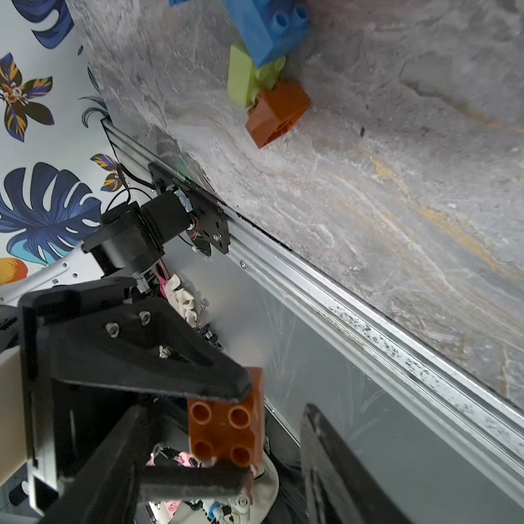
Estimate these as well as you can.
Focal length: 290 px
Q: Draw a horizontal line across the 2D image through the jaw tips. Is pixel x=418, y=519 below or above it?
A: below
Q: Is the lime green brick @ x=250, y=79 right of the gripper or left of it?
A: right
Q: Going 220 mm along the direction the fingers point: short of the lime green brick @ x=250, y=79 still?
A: no
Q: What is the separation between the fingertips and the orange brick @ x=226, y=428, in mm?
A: about 20 mm
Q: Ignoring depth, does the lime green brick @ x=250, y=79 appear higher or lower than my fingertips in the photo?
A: higher
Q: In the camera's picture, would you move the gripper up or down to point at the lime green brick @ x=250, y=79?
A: up
